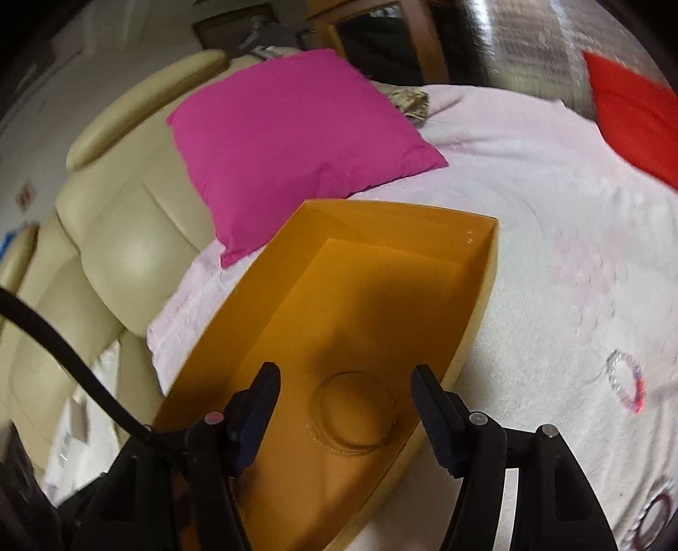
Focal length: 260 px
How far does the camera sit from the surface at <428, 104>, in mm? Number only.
370
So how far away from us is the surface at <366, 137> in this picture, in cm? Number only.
31.9
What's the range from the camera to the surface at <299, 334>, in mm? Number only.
232
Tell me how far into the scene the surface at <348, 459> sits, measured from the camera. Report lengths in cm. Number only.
15.6
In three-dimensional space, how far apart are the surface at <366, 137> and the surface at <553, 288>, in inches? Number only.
12.0
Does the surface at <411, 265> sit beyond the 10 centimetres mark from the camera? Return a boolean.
true
